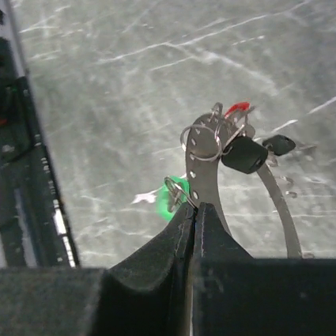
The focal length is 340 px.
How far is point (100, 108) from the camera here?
466mm

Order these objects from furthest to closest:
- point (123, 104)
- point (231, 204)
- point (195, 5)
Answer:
point (123, 104)
point (195, 5)
point (231, 204)

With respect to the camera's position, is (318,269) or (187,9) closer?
(318,269)

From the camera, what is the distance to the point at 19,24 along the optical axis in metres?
0.567

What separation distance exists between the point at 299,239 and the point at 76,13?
42.9cm

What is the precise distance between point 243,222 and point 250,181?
0.044 meters

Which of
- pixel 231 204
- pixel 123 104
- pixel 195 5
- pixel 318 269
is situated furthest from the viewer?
pixel 123 104

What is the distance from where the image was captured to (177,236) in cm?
10.2

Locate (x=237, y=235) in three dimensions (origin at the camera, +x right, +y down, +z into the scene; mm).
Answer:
(73, 71, 354)

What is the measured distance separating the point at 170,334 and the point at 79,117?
448mm

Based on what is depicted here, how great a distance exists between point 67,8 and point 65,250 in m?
0.342

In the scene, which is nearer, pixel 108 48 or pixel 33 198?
pixel 108 48

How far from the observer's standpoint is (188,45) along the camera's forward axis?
0.407 meters

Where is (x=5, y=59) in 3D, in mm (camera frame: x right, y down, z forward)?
(-246, -166, 559)

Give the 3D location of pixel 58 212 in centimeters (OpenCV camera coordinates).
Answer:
(-14.6, 6.0, 48.7)

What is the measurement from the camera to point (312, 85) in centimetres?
32.9

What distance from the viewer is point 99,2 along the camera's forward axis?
0.486 metres

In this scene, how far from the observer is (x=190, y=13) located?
1.346ft

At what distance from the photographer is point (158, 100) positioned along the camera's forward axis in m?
0.421

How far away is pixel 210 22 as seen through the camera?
15.57 inches

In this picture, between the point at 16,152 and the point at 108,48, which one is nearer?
the point at 108,48

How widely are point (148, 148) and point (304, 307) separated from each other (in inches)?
15.53

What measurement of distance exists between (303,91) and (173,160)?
0.533ft
